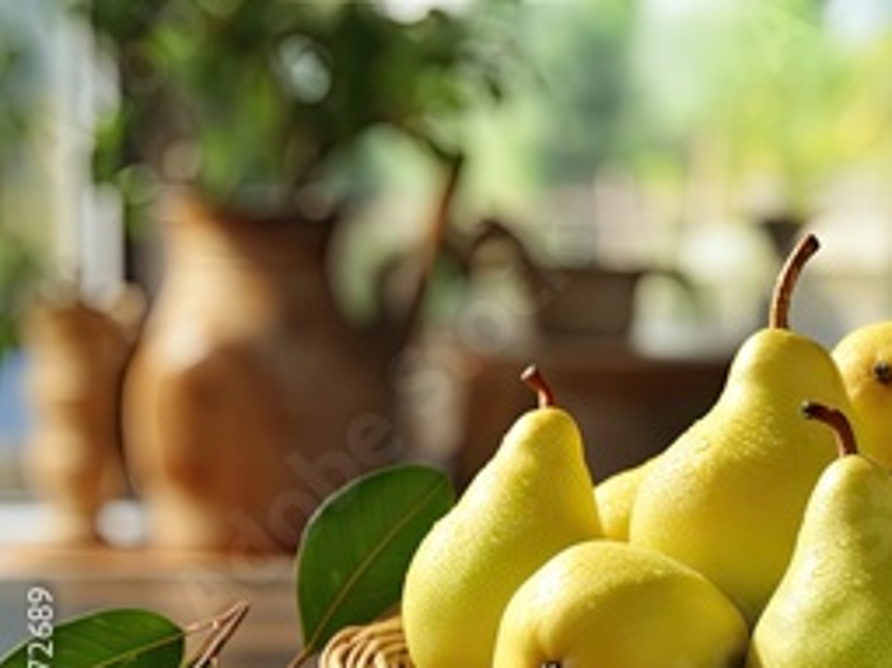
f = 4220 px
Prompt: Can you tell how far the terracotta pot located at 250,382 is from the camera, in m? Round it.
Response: Roughly 3.40 m

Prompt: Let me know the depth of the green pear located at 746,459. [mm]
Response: Roughly 1369 mm

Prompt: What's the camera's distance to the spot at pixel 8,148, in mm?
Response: Roughly 4060 mm

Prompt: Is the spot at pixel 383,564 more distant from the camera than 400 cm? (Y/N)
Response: N

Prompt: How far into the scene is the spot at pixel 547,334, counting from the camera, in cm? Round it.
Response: Roughly 380 cm

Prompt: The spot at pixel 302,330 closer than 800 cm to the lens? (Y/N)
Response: Y

